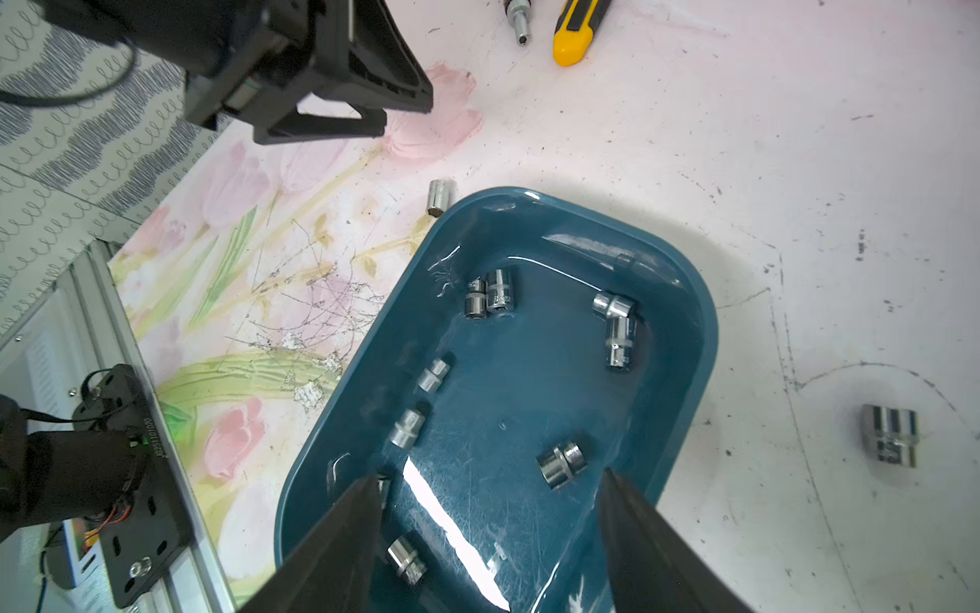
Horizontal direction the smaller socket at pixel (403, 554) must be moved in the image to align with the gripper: right.
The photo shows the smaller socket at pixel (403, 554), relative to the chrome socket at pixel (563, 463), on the left.
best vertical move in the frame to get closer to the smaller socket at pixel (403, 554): down
